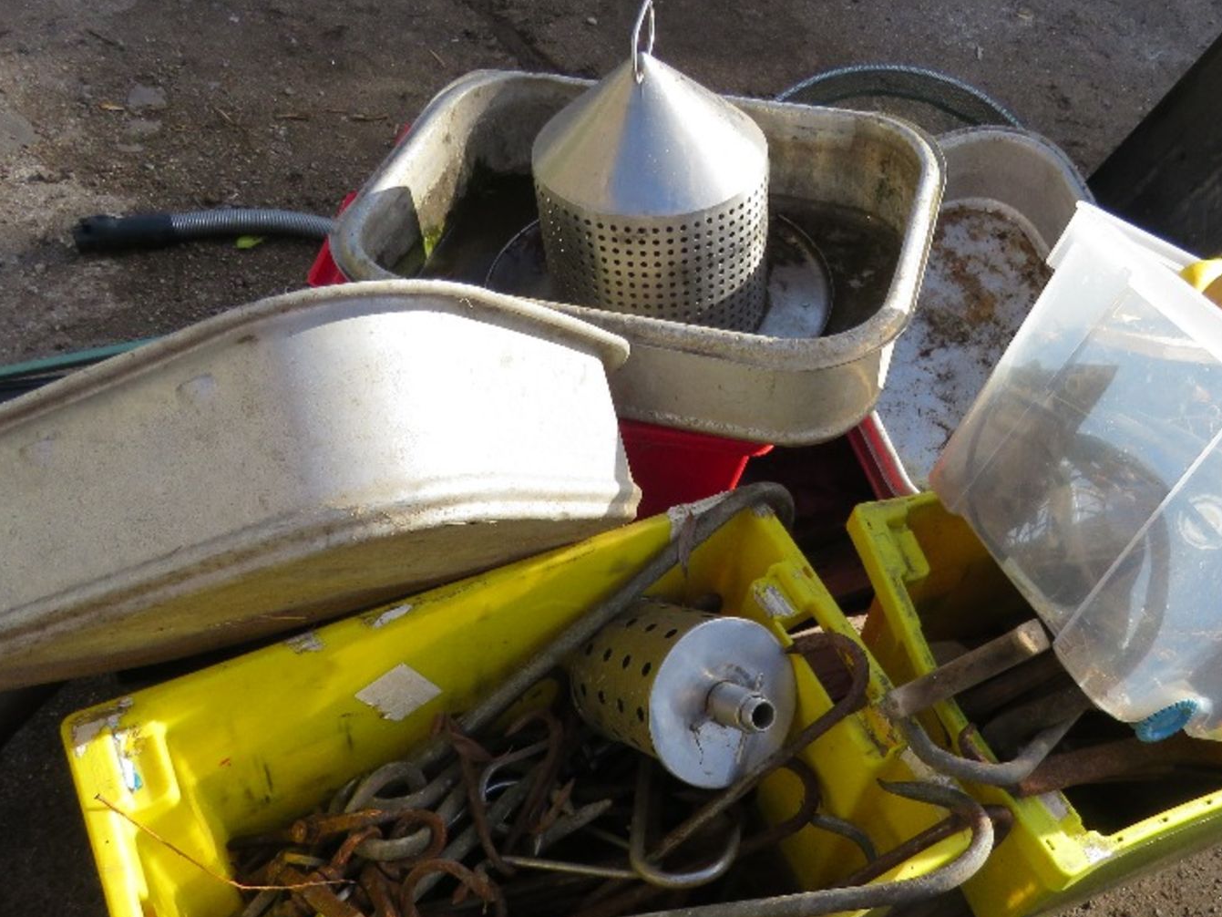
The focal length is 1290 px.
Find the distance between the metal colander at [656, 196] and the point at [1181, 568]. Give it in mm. Roughly 480 millimeters
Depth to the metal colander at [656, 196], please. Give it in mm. Roughly 998 millimeters
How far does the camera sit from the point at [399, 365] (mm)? Roughly 787 millimeters
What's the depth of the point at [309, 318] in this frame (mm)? Roughly 761 millimeters
